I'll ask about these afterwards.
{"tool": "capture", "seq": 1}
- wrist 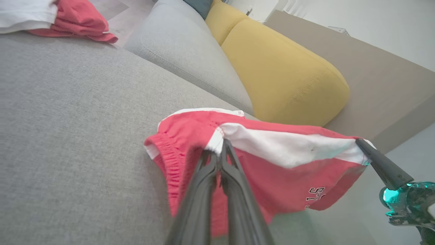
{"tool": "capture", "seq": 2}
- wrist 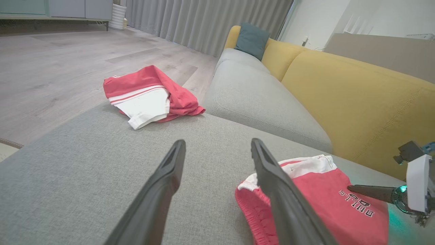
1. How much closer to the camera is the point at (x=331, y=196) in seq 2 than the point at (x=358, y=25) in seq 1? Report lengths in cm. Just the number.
88.4
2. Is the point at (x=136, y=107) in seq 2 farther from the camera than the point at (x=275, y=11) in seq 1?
no
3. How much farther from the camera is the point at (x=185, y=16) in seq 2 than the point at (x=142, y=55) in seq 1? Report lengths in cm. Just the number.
267.5
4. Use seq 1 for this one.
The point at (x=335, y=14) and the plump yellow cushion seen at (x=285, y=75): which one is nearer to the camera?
plump yellow cushion seen at (x=285, y=75)
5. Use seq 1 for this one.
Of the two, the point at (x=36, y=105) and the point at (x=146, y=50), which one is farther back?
point at (x=146, y=50)
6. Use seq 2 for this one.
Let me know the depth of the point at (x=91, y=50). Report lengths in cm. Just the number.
159.0
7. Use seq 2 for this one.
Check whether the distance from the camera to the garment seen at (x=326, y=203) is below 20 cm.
no
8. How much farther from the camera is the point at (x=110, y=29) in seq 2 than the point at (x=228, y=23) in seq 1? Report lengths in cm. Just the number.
103.7
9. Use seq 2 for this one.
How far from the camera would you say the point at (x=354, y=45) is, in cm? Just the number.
123.7
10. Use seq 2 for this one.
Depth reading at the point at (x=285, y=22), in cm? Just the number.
310.1
